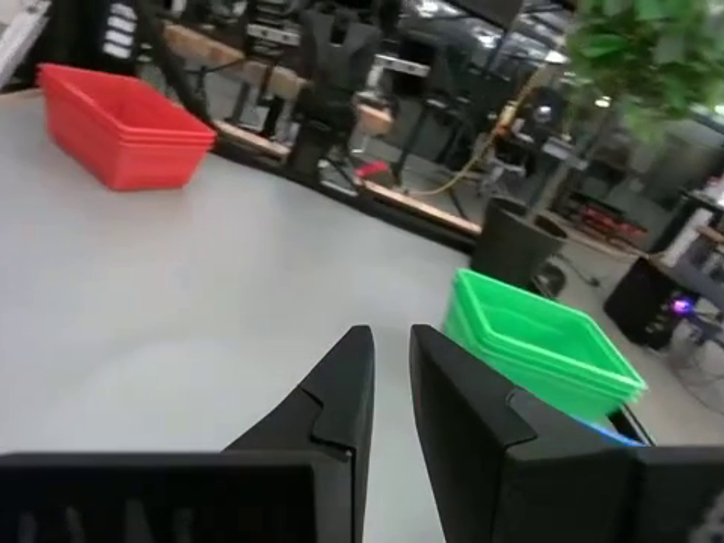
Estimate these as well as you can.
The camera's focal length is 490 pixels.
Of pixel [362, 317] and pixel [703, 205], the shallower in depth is pixel [362, 317].
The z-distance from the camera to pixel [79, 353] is 28.6 centimetres.
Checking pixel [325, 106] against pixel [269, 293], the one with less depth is pixel [269, 293].
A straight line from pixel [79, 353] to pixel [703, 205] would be 414.7 centimetres long.
